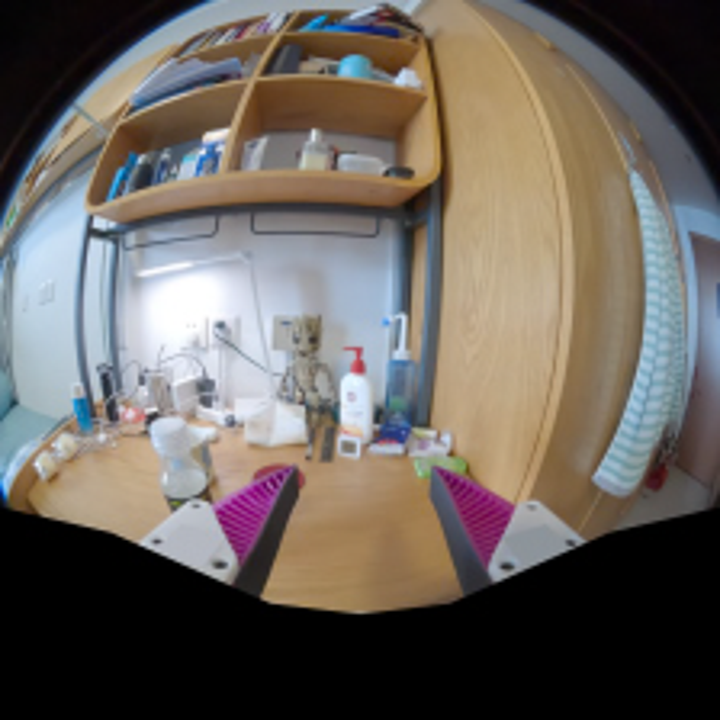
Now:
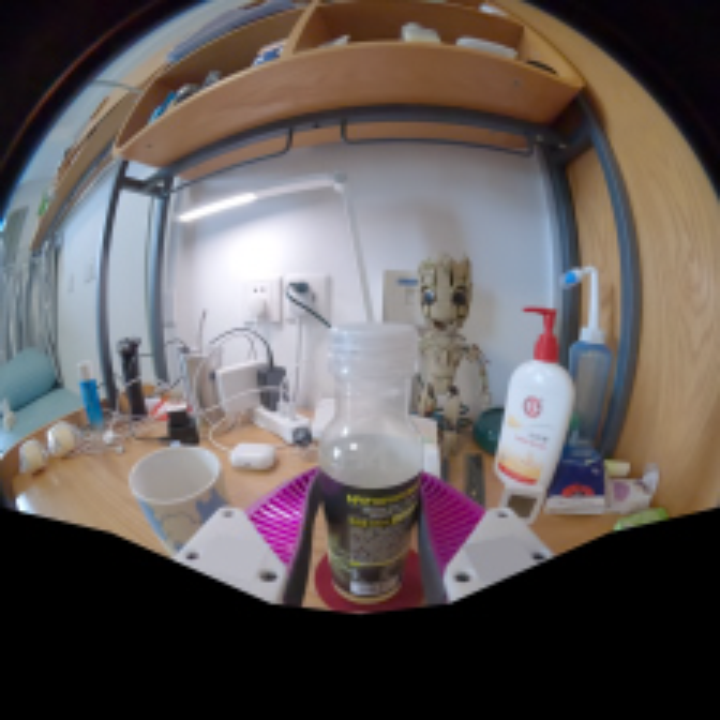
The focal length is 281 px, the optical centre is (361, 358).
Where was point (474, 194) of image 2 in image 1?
[337, 257]
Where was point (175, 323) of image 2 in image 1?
[127, 347]
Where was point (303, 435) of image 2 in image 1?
[230, 420]
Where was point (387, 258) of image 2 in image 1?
[276, 305]
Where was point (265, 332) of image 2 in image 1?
[197, 355]
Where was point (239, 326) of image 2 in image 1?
[180, 351]
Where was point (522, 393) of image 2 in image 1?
[345, 390]
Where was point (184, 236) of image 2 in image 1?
[133, 278]
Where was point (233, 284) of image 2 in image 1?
[172, 320]
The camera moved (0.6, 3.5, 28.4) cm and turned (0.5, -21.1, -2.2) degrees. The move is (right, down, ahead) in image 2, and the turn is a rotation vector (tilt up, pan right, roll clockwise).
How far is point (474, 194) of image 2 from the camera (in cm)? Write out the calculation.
Match in image 1: (337, 257)
Lens distortion: too large to triangulate
Depth by eye ≈ 41.5 cm
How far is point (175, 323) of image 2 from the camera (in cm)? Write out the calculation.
Match in image 1: (127, 347)
Lens distortion: too large to triangulate
Depth by eye ≈ 56.3 cm
